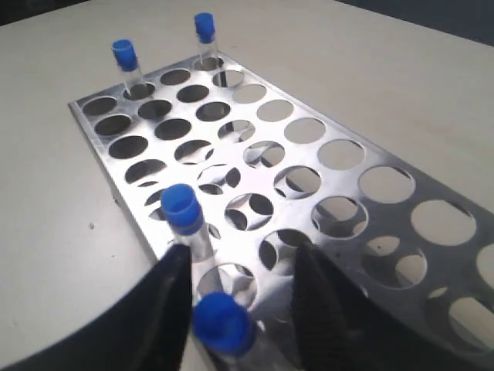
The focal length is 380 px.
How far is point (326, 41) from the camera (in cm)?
48.0
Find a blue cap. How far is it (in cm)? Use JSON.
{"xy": [221, 324], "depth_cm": 8.8}
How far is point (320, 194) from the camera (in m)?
0.163
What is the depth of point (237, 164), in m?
0.186
